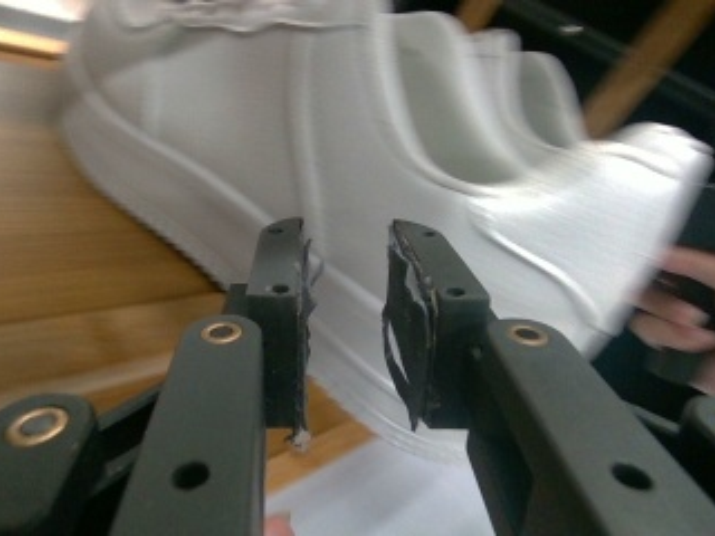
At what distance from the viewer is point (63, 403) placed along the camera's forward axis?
2.35 inches

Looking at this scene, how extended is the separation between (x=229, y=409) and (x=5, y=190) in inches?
6.41

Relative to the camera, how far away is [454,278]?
88mm

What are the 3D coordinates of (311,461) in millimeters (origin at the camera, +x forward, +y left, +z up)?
(358, 35, -144)

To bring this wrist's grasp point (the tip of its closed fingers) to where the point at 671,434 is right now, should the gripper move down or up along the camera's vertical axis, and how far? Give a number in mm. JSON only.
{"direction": "down", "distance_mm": 20}

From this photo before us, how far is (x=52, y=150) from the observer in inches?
7.73

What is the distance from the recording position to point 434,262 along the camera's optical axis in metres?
0.093

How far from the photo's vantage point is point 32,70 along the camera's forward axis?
237mm

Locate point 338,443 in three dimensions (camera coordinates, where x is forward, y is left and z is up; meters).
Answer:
(0.382, 0.016, -0.138)

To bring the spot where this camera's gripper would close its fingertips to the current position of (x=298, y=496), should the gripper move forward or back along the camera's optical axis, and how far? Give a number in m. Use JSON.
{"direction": "forward", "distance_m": 0.220}

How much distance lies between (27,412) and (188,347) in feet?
0.071

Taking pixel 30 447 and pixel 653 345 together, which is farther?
pixel 653 345

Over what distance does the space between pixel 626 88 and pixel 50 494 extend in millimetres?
390

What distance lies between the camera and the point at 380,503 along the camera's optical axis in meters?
0.362

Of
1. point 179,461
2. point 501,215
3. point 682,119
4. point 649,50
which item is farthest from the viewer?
point 682,119

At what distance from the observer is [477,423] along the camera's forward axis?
0.081 metres

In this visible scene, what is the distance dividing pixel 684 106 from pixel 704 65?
0.084 meters

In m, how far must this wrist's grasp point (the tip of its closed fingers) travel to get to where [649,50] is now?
0.326

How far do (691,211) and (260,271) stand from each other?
246 mm

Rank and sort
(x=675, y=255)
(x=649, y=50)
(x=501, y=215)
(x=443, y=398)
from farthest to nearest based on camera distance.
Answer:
(x=649, y=50)
(x=675, y=255)
(x=501, y=215)
(x=443, y=398)

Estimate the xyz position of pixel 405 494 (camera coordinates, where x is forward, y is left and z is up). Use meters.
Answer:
(0.379, -0.036, -0.176)

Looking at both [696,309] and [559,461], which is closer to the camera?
[559,461]

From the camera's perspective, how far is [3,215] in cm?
15.6

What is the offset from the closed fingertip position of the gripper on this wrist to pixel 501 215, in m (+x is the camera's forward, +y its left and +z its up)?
(0.024, -0.039, 0.016)

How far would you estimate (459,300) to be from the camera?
0.081 meters

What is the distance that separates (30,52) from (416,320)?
0.279 metres

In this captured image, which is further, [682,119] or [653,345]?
[682,119]
